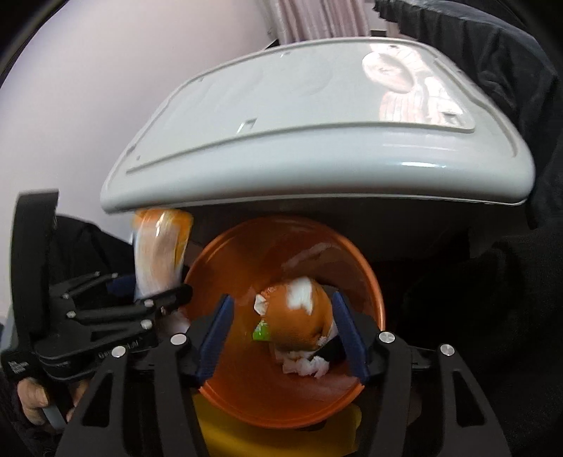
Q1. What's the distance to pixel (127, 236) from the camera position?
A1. 61.7 cm.

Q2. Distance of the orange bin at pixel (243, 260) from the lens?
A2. 31.6 cm.

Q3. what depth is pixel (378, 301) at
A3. 18.1 cm.

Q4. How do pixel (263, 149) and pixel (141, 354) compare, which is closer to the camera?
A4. Pixel (141, 354).

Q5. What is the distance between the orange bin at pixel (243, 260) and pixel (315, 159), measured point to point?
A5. 19.9 cm.

